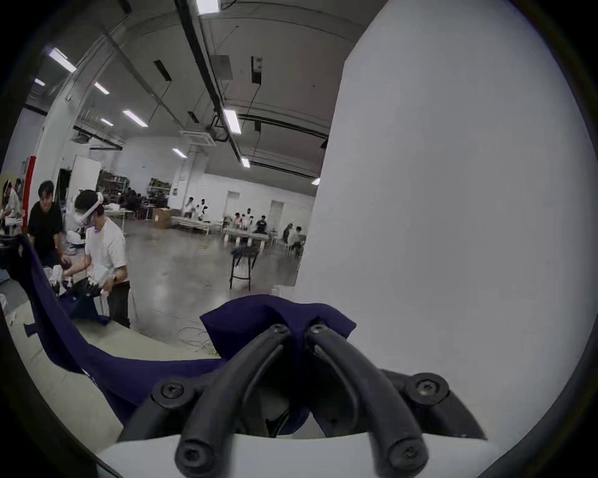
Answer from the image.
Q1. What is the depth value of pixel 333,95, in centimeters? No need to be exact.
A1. 407 cm

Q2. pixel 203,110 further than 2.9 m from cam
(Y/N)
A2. Y

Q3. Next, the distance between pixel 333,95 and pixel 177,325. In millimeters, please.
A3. 6312 mm

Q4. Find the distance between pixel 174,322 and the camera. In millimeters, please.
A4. 1596 mm

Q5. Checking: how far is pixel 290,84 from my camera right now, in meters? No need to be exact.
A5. 3.87 m

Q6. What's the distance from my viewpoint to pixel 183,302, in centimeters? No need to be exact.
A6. 204 cm

